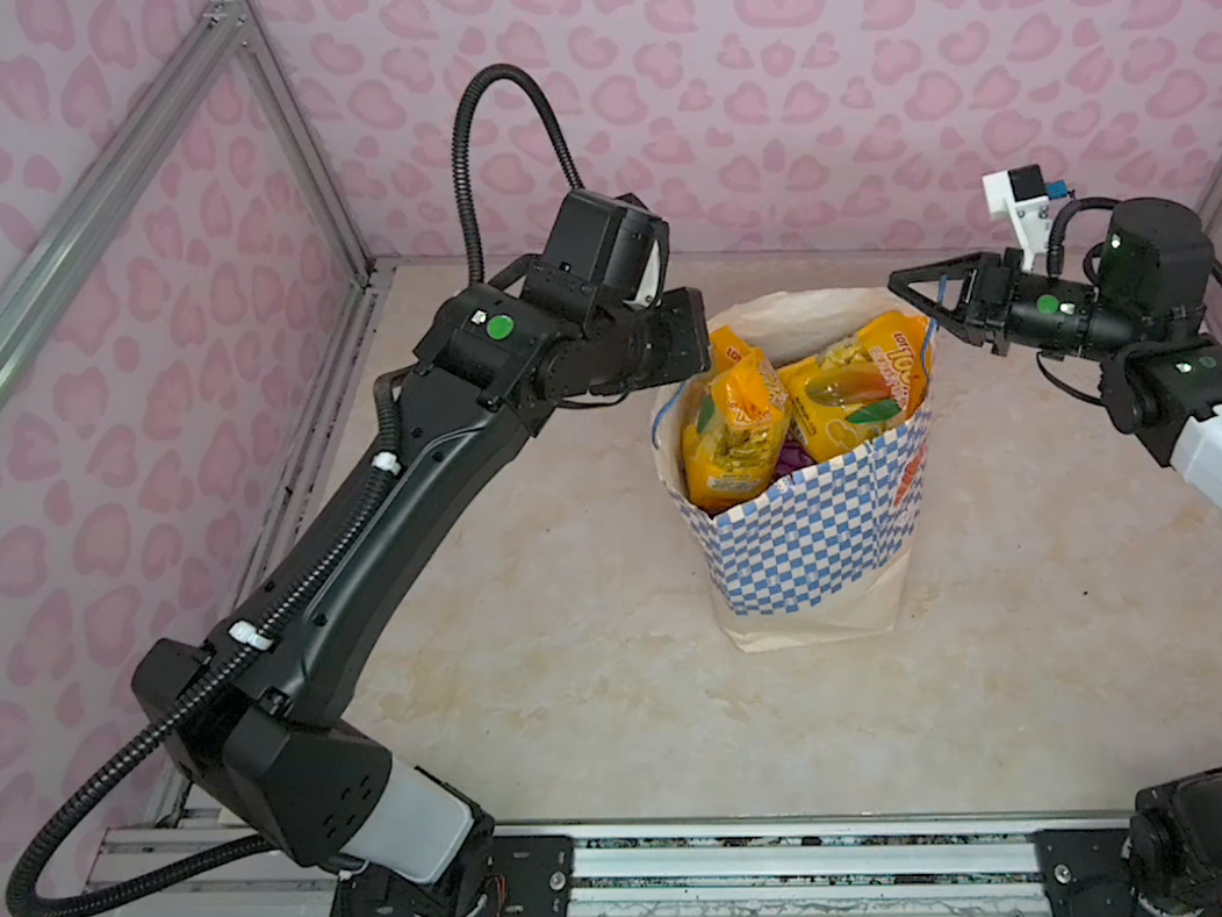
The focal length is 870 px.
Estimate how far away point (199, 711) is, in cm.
38.9
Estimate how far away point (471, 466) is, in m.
0.47
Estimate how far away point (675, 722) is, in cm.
84.2
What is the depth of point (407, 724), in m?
0.84
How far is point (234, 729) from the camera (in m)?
0.39
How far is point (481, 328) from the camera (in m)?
0.49
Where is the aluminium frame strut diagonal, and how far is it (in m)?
(101, 171), 0.750 m
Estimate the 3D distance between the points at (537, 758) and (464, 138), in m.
0.59
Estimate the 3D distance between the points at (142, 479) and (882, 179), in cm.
90.8
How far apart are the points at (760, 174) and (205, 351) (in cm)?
68.7
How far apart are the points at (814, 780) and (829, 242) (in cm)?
70.8
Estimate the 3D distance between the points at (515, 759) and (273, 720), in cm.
47.7
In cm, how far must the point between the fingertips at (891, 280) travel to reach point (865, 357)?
15.6
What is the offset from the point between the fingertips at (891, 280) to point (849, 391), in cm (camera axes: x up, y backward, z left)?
-10.0, -12.2, 1.8
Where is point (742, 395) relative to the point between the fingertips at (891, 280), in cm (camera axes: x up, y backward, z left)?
-9.8, -3.2, 12.3
